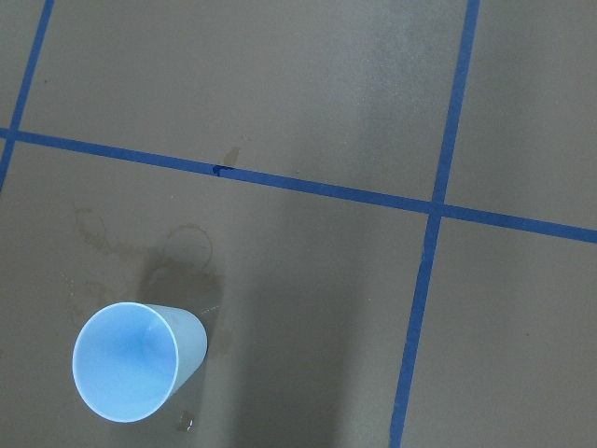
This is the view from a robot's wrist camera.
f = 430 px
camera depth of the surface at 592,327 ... 12.8 inches
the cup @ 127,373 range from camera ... 13.1 inches
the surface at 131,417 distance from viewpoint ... 11.0 inches
